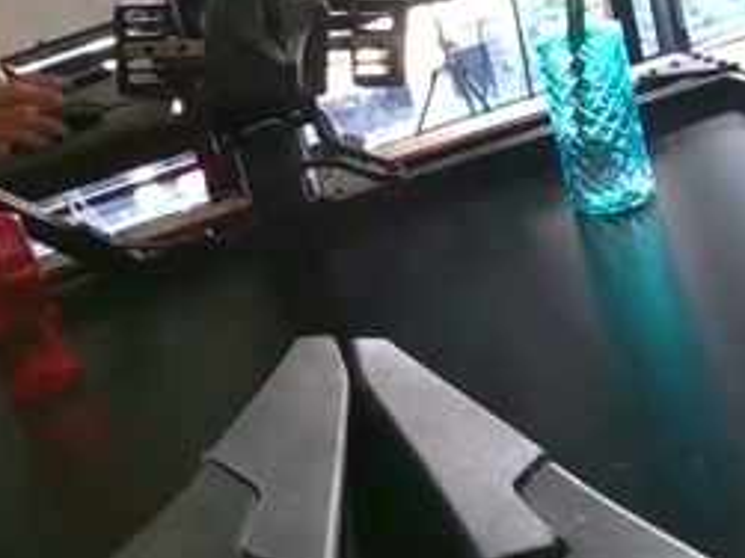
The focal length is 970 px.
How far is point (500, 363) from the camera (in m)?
0.486
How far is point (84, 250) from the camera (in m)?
0.756
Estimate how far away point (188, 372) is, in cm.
59.2
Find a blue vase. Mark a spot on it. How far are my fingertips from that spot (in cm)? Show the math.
Where the fingertips would meet: pixel (363, 379), depth ≈ 10.9 cm
Blue vase: pixel (586, 84), depth ≈ 60.0 cm
Ahead = object depth - fingertip depth = 60.0 - 10.9 = 49.1 cm
Right of the fingertips ≈ 18.7 cm
Down from the fingertips ≈ -10.0 cm
Straight-line distance = sqrt(ahead^2 + right^2 + down^2) = sqrt(49.1^2 + 18.7^2 + (-10.0)^2) = 53.5 cm
